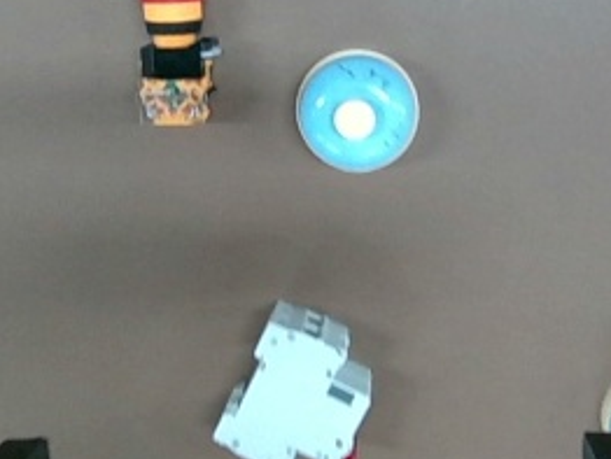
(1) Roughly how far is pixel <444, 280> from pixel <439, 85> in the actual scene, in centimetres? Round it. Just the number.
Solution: 11
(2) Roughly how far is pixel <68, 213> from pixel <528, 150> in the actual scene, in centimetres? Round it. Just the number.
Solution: 25
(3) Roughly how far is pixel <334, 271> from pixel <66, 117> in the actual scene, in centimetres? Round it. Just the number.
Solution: 17
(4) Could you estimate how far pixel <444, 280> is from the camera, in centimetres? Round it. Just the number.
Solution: 50
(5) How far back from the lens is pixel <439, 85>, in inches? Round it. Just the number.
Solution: 18
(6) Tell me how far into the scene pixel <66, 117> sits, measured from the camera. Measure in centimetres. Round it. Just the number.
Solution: 49
